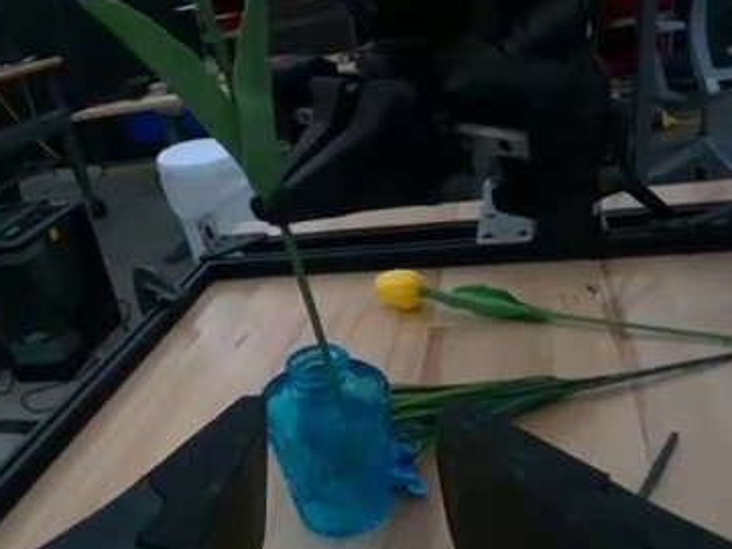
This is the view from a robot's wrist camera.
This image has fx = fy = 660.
Query: How much distance lies between the spot at column 692, row 419 and the spot at column 643, row 421, point to point? (Unit: inches)
Result: around 1.1 in
Query: Where along the depth axis is the spot at column 643, row 421, counting from the camera? (Unit: inches)
Result: around 16.0 in
Query: in the picture how much farther away the spot at column 678, row 153 is than the spot at column 576, row 251
(Unit: inches)
Result: around 91.7 in
Query: Between the spot at column 228, row 460 and the spot at column 692, row 419, how much farther out is the latter? (Unit: inches)
Result: around 12.8 in
Query: From this vantage point, how far off is the spot at column 507, row 88? (Unit: inches)
Result: around 10.4 in
Query: Check: the spot at column 314, row 74 nearer than 7 in to camera? Write 1 for yes and 0 for no.
Result: 0
